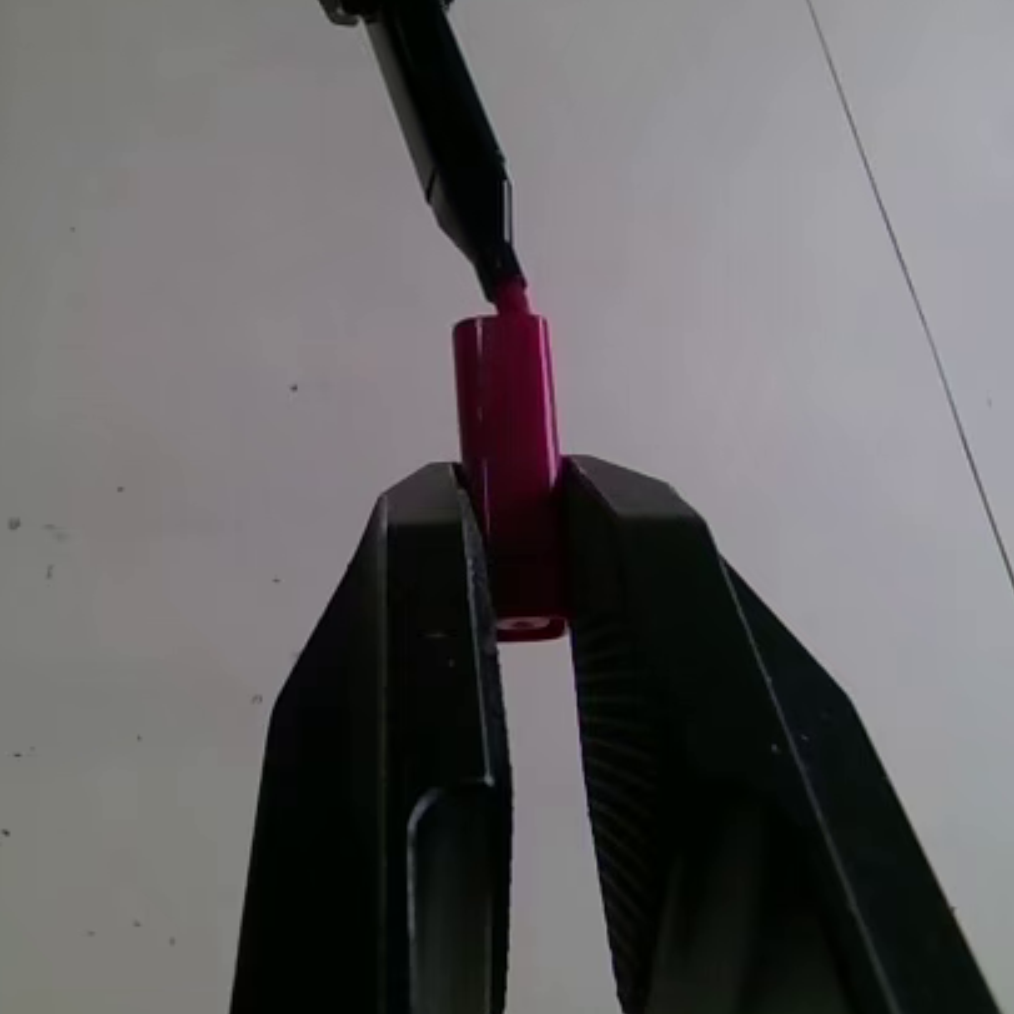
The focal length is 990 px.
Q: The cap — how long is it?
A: 3.5 centimetres
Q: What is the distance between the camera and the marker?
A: 11.1 centimetres
